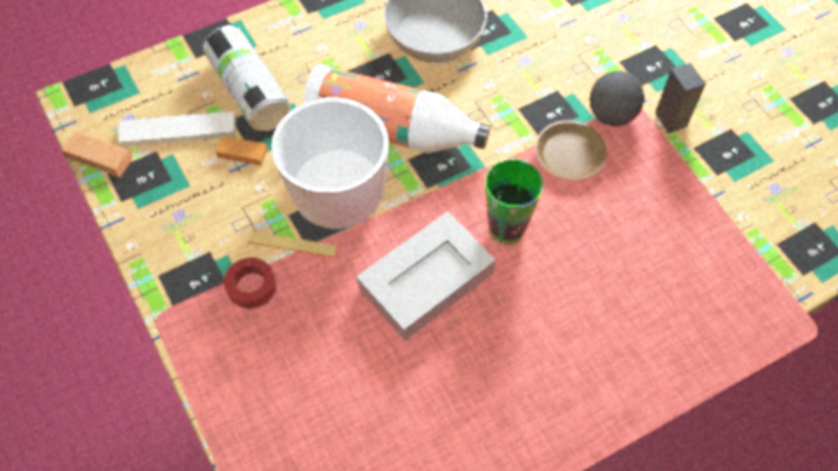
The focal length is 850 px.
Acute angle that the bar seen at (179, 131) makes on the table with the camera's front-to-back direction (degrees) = 84
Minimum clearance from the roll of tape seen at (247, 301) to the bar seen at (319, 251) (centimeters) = 2.5
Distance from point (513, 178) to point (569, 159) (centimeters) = 12.0
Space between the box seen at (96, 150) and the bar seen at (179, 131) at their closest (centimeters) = 0.9
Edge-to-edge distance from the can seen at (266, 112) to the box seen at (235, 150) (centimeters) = 1.7
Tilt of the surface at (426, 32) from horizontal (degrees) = 0
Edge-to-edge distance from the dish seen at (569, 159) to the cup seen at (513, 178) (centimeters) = 6.5
